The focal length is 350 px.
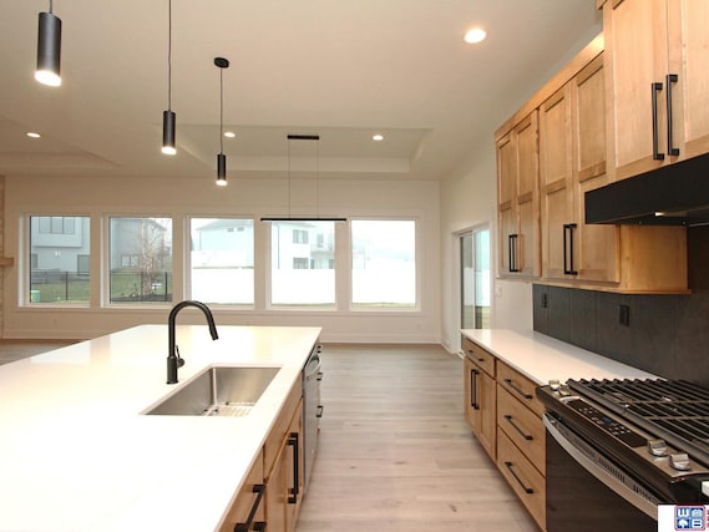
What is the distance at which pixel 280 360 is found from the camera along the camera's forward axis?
1940 mm

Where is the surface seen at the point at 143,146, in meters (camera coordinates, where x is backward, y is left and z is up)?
(-4.74, 2.78, 1.58)

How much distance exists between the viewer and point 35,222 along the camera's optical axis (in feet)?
21.7

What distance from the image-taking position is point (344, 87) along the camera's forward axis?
3.06m

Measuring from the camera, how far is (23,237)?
21.5ft

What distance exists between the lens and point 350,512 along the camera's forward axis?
6.74 feet

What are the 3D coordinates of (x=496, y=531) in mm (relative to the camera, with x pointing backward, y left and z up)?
(-1901, -770, -1435)

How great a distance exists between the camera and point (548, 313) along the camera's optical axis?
8.94ft

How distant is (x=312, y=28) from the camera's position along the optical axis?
2305 millimetres

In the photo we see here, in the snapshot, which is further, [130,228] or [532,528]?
[130,228]

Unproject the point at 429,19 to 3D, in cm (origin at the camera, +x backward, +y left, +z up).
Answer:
(-221, -47, 155)

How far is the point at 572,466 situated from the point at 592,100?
1.68 meters

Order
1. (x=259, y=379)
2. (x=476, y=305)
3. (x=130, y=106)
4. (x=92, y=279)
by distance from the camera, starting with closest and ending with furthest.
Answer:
1. (x=259, y=379)
2. (x=130, y=106)
3. (x=476, y=305)
4. (x=92, y=279)

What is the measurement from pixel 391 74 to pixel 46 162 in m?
6.04

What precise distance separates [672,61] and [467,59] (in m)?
1.63

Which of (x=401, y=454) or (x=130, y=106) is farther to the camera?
(x=130, y=106)

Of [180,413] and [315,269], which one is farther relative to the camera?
[315,269]

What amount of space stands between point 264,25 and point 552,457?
114 inches

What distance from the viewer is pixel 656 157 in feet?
4.24

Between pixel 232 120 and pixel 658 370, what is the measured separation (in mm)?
4014

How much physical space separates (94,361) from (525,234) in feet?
8.84

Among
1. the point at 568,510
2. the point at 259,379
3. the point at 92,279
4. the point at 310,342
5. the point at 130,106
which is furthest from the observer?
the point at 92,279

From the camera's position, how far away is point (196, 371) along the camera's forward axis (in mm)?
1747
